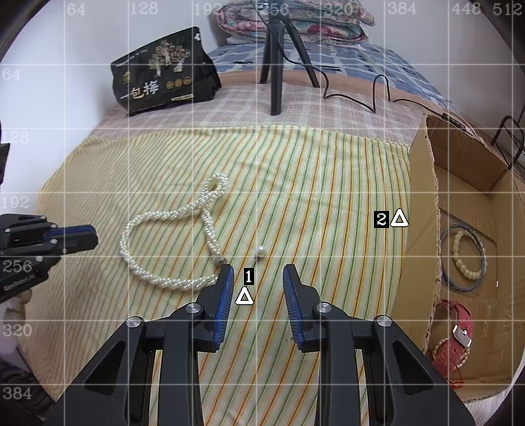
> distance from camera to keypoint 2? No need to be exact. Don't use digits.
six inches
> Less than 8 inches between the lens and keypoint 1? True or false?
true
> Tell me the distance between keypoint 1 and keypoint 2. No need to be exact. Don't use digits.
six inches
